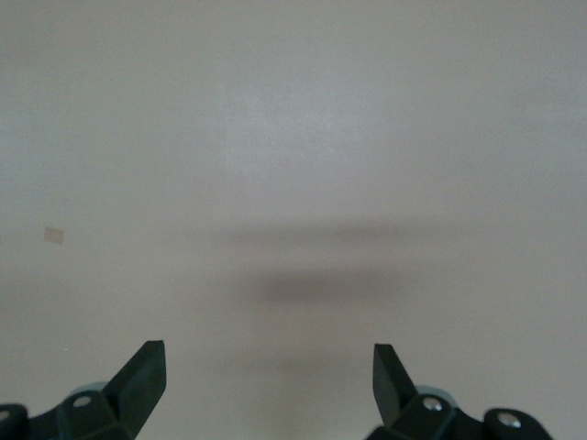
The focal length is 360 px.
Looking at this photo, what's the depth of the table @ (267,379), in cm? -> 59.0 cm
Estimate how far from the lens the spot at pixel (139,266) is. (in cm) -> 56.6 cm
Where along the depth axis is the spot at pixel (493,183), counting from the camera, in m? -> 0.537 m
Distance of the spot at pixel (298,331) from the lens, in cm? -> 57.7 cm
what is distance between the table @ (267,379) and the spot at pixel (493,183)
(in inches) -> 18.8 in
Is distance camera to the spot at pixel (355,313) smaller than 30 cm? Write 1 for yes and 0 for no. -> 0
